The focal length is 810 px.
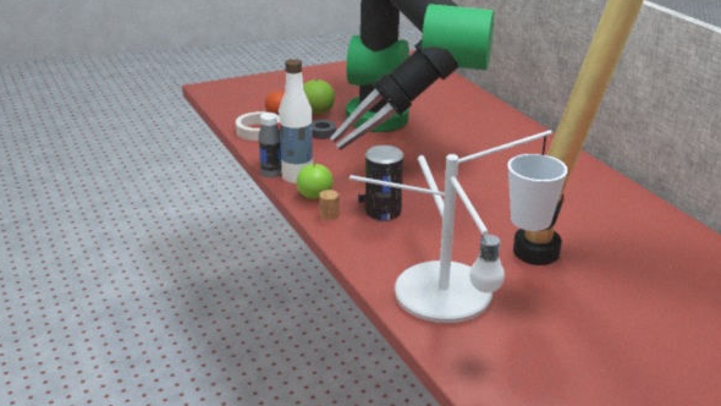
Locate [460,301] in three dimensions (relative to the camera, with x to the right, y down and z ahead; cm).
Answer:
(15.0, 14.8, 121.7)

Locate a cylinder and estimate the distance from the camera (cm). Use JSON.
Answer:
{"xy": [329, 204], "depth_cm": 143.4}

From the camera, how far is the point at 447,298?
4.012ft

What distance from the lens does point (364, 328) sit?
216.1cm

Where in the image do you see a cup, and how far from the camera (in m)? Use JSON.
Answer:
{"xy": [534, 193], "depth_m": 1.109}

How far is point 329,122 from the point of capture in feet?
5.795

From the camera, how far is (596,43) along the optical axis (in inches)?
44.78

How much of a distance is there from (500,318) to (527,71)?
820 millimetres

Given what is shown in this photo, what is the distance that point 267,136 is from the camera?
1.545 meters

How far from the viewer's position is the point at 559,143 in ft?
4.025

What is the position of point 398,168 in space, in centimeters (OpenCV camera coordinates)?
(6.7, -6.0, 140.1)

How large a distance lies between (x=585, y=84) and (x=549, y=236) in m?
0.274

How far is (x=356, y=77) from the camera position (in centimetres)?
173.9

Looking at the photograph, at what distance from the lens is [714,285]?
1.274m

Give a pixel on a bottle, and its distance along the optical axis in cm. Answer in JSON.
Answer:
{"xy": [295, 124], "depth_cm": 150.9}

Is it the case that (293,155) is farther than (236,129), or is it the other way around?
(236,129)

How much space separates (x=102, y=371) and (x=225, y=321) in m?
0.327

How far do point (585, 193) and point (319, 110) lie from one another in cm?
62.4
